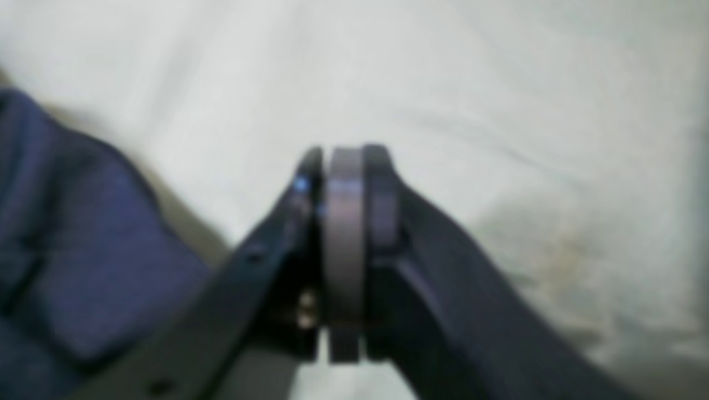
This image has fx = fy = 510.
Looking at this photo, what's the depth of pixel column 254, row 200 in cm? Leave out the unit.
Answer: 18.5
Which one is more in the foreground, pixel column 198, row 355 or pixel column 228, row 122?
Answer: pixel column 198, row 355
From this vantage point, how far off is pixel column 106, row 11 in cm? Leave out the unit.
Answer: 20.7
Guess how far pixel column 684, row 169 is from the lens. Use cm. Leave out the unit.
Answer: 17.1
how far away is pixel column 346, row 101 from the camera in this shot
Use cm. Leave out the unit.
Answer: 18.9
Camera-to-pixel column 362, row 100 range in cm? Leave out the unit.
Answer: 18.8
